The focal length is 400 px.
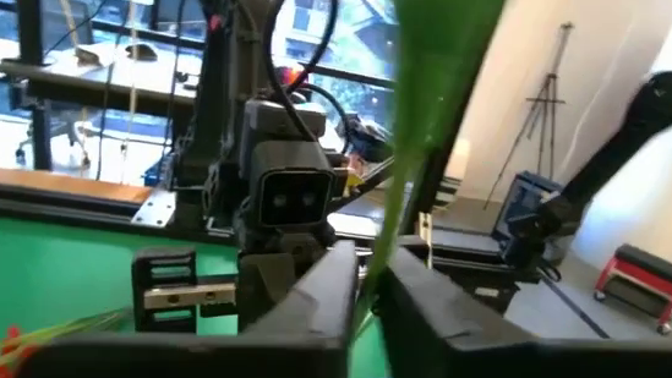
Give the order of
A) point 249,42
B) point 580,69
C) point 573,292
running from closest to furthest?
point 249,42
point 573,292
point 580,69

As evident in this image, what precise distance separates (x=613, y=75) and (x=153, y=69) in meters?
3.414

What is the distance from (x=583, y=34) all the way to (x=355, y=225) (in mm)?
3218

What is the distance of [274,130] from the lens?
11.23 inches

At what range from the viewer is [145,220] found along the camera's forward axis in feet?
2.093

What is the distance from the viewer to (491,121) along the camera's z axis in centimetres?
336.3

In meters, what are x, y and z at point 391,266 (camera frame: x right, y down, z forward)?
(0.012, 0.017, 0.089)

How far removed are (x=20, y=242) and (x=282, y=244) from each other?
1.656ft

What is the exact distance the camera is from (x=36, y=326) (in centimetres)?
42.8

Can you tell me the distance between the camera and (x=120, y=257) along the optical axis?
0.573 m

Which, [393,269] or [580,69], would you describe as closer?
[393,269]

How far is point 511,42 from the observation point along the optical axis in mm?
3136

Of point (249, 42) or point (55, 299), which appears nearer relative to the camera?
point (249, 42)

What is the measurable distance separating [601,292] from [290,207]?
3.216 meters

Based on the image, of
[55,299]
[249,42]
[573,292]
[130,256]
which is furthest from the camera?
[573,292]

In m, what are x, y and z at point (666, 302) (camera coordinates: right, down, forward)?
(2.204, 0.759, 2.652)

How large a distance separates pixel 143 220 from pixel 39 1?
1.982 feet

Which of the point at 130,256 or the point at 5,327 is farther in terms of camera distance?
the point at 130,256

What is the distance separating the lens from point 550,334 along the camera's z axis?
83.09 inches

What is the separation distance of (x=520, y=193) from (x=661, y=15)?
1610 millimetres

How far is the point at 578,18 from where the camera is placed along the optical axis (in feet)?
10.040

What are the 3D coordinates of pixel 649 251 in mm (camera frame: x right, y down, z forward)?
(2313, 461, 2934)

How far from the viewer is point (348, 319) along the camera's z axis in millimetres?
68
